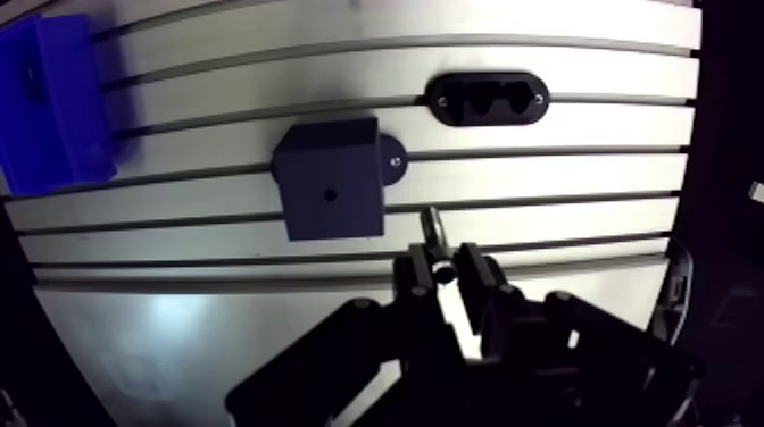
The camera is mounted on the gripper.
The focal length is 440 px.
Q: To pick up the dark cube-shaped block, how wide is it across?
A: 2.9 inches
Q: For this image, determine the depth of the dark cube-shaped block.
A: 12.2 inches
